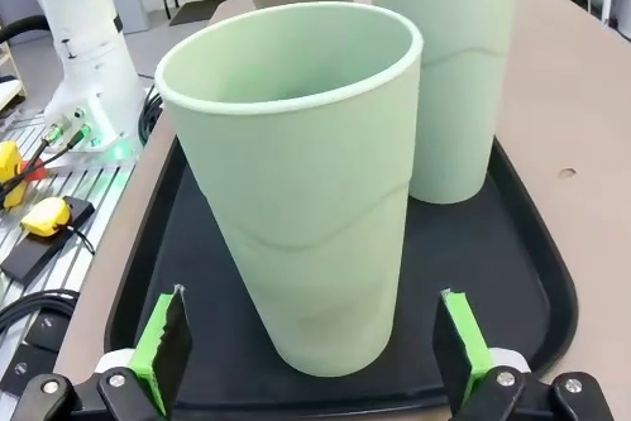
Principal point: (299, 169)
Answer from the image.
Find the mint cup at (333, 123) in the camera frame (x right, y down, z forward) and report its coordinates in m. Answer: (0.008, -0.013, 0.115)
